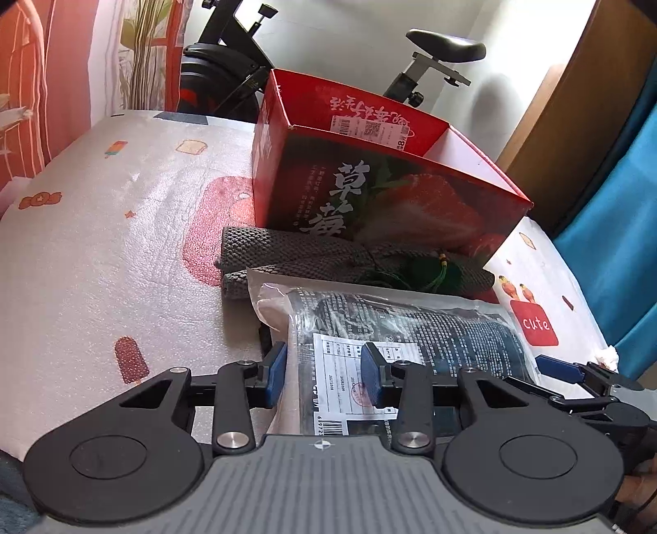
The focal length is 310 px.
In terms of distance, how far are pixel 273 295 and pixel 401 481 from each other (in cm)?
14.4

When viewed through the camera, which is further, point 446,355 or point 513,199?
point 513,199

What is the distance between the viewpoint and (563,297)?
457 millimetres

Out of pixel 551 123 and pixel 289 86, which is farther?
pixel 551 123

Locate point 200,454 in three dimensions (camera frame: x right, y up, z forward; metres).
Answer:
(-0.025, -0.037, 0.052)

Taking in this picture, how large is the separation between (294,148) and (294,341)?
143 mm

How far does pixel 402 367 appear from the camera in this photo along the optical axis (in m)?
0.104

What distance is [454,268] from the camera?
303 mm

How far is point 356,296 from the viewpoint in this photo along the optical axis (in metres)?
0.200

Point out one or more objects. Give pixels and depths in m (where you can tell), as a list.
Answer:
- rolled grey towel [288,255]: 0.252 m
- open red strawberry box [370,193]: 0.262 m
- exercise bike [230,74]: 0.734 m
- white crumpled tissue [606,355]
- blue curtain [616,247]
- green corded pouch [431,273]: 0.291 m

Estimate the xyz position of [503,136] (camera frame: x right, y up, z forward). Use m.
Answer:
(0.504, 0.391, 0.687)

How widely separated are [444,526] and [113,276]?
10.92 inches

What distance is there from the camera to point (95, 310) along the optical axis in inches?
7.72

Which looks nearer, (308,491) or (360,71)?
(308,491)

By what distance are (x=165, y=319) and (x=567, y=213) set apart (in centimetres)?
106.4

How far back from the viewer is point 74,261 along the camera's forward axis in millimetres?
213

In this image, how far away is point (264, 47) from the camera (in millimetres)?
902

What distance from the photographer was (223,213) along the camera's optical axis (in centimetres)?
31.6
